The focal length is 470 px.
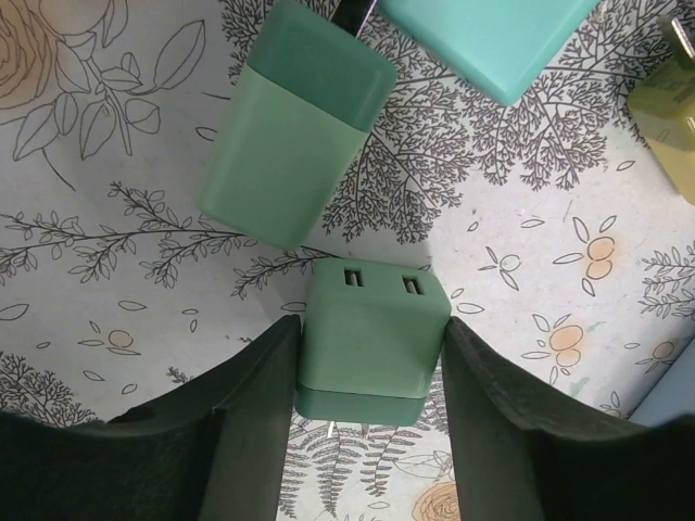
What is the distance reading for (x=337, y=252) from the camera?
0.15 m

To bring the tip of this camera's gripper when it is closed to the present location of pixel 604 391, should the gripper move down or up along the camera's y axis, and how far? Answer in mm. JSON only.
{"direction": "down", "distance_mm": 32}

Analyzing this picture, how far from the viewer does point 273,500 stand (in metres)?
0.11

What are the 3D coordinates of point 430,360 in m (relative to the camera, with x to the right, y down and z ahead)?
(0.024, 0.029, 0.134)

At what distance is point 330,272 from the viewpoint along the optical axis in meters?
0.14

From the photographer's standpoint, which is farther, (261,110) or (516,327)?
(516,327)

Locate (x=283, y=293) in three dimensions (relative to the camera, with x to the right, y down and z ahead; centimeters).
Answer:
(-2.0, 1.1, 15.4)

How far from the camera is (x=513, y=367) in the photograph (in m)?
0.10

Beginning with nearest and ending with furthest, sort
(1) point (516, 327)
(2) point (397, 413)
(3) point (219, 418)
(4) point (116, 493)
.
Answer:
(4) point (116, 493) → (3) point (219, 418) → (2) point (397, 413) → (1) point (516, 327)

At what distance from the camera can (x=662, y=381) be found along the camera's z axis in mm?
175

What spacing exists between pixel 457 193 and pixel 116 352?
0.12 metres

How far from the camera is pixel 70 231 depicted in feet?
0.46

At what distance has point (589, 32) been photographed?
0.12 metres

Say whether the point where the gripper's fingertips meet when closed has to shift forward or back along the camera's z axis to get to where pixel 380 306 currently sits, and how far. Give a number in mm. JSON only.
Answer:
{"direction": "back", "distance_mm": 22}

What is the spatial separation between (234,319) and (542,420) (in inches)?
4.40

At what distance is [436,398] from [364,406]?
0.161 ft

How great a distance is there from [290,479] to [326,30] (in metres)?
0.17

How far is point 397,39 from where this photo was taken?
4.77 inches

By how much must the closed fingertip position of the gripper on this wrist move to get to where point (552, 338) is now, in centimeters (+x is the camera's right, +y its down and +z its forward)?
(6.7, 0.8, 1.8)

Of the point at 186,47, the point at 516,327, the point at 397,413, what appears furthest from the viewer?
the point at 516,327

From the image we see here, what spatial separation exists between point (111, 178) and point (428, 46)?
3.67 inches

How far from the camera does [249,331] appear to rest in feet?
0.52

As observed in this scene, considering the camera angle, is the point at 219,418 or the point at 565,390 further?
the point at 565,390

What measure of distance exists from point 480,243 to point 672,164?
0.06m

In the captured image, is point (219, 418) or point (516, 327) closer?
point (219, 418)

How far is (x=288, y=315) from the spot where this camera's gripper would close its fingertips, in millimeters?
27

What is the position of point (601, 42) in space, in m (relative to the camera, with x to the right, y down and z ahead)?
(0.069, -0.060, 0.123)
